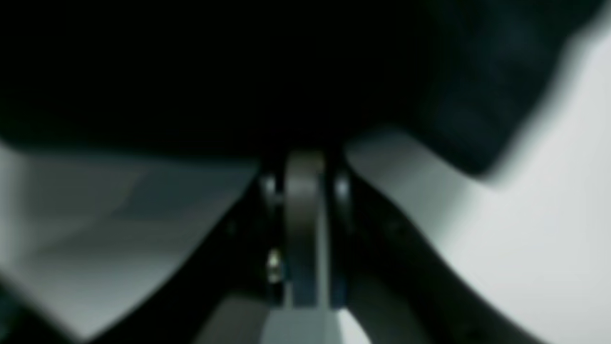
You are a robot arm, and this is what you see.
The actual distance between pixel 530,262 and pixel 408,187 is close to 0.056 metres.
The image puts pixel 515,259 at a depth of 0.134 metres.
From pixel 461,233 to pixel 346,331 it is 0.051 metres.
